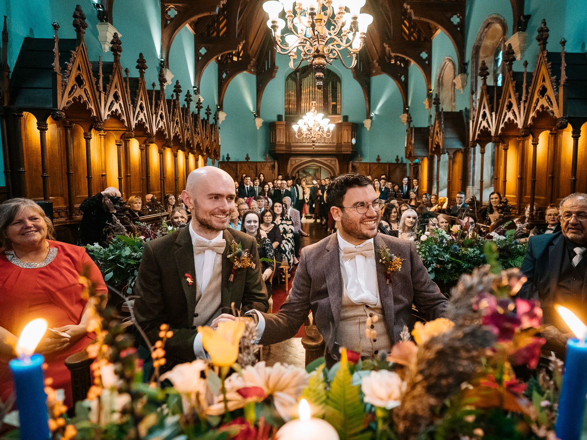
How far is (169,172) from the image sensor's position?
11265mm

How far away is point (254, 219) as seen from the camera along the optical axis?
4636mm

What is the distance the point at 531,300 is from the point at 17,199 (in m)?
2.47

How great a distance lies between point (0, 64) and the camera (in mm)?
4809

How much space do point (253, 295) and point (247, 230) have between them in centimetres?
265

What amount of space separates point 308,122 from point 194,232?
1237cm

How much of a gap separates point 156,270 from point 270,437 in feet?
4.37

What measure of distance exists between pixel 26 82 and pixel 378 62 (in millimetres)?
12938

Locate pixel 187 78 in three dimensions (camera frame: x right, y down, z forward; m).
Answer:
(-3.52, -4.72, 12.50)

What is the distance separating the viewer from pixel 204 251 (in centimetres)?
199

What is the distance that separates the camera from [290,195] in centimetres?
1241

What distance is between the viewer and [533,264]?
2.58 meters

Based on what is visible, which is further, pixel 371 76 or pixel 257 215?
pixel 371 76

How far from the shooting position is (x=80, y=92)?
538cm

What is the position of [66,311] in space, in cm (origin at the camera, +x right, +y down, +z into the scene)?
(-124, 50, 207)

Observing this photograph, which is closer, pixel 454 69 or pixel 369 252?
pixel 369 252

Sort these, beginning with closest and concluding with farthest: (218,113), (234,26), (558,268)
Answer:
(558,268)
(234,26)
(218,113)

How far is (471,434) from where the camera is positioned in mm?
691

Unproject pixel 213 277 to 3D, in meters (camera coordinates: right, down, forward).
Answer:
(-0.43, 0.31, 2.00)

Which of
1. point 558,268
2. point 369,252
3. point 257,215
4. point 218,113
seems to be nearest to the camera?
point 369,252

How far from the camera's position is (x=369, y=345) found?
1.88m

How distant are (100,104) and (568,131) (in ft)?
24.5

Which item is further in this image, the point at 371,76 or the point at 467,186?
the point at 371,76
